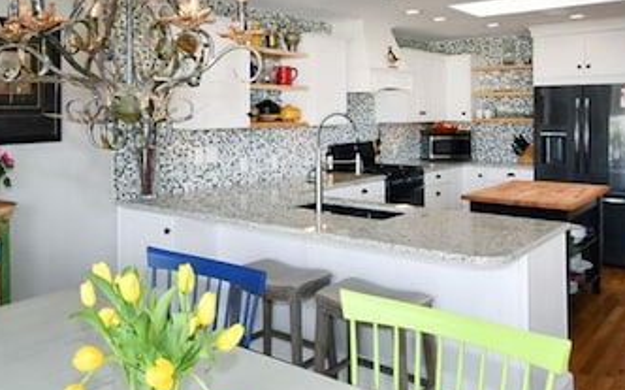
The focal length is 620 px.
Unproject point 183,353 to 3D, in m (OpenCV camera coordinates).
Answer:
(-0.24, 0.29, 1.17)

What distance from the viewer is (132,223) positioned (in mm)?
3749

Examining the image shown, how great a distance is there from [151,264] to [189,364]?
1158 millimetres

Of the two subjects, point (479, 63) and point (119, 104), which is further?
point (479, 63)

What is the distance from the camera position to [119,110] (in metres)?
1.39

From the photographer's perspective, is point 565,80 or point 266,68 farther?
point 565,80

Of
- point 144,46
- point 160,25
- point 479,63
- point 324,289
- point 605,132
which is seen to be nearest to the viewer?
point 160,25

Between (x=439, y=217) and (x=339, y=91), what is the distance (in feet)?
7.59

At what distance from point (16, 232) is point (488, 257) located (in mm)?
2392

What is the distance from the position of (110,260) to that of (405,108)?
12.1 ft

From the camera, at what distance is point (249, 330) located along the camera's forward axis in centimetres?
211

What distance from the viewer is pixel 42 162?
334cm

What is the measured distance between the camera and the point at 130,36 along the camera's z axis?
1.35 metres

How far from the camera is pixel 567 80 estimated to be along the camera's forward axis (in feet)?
19.9

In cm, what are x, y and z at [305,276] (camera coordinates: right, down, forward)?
(-4, 36, 287)

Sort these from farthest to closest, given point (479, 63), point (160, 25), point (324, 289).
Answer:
point (479, 63) > point (324, 289) > point (160, 25)

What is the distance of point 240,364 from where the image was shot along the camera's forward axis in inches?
65.1

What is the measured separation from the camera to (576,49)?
5989mm

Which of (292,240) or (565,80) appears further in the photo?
(565,80)

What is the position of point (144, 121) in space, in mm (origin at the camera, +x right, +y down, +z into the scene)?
(-428, -186, 1523)

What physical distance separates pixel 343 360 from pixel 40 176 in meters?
1.92

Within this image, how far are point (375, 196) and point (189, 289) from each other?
4.01 m

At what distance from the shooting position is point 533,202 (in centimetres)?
442
